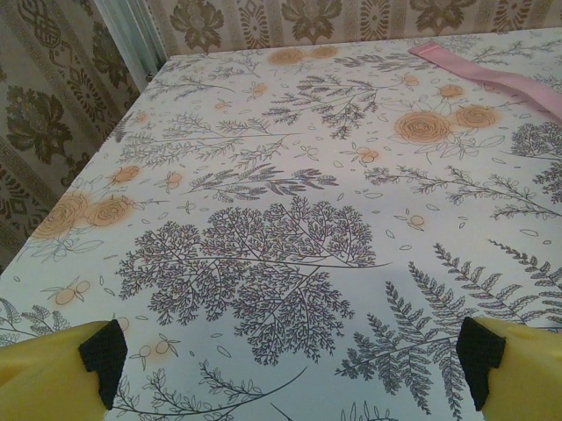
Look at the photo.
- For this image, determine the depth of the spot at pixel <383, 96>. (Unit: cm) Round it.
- 29 cm.
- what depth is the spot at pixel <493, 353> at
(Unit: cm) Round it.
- 8 cm.
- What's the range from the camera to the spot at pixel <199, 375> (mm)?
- 162 mm.
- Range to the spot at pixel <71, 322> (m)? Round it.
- 0.19 m.
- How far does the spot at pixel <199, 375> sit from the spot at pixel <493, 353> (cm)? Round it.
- 13 cm.
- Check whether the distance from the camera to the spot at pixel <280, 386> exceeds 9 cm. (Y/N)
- Y.
